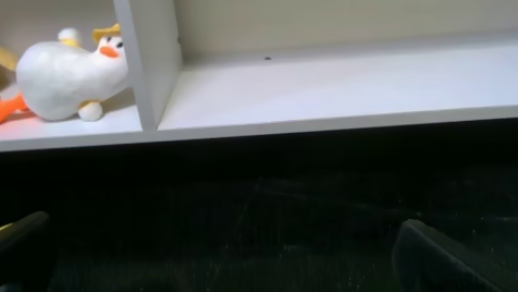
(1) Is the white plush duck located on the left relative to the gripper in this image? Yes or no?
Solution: yes
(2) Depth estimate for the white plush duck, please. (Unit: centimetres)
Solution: 32.4
